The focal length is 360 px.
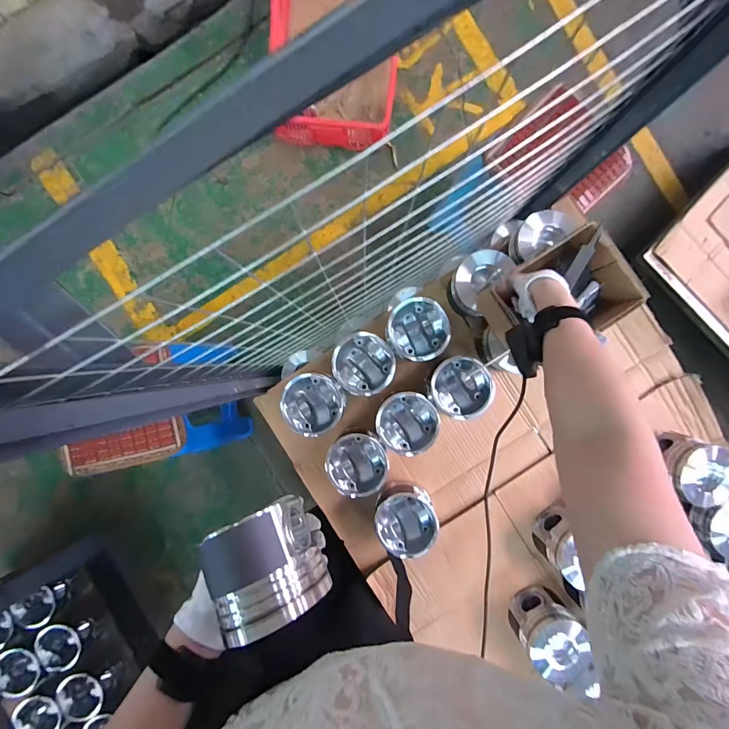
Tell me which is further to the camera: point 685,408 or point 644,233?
point 644,233

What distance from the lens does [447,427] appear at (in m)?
0.748

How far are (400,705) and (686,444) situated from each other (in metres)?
0.690

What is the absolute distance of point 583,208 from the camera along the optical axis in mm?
870

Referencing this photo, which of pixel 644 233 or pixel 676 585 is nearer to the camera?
pixel 676 585

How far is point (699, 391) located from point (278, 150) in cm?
143.8

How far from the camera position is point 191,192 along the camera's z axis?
131.0 centimetres

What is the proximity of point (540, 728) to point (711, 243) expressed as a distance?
1.564 metres

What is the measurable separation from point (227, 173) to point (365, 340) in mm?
1059

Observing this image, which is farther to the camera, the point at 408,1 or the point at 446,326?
the point at 446,326

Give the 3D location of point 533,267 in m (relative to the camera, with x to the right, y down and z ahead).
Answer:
(0.287, -0.165, 0.605)

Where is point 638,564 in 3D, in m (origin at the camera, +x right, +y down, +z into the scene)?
(0.171, 0.125, 0.222)

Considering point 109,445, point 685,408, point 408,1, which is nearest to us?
point 408,1

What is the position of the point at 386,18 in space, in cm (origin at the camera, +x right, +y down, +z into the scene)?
(1.0, -16.4, 16.9)

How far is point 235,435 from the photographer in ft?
4.132

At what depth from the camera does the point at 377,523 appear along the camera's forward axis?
64.2 centimetres

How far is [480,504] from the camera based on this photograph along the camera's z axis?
0.714 meters

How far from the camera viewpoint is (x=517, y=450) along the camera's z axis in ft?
2.365

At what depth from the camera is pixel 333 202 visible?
52.27 inches

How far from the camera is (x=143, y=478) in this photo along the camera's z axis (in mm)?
1330

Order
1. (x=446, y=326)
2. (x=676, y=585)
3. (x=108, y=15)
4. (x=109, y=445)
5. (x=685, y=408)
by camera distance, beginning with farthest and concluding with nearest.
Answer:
1. (x=108, y=15)
2. (x=109, y=445)
3. (x=685, y=408)
4. (x=446, y=326)
5. (x=676, y=585)

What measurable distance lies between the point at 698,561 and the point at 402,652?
209 millimetres

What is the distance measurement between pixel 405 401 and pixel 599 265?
391 mm
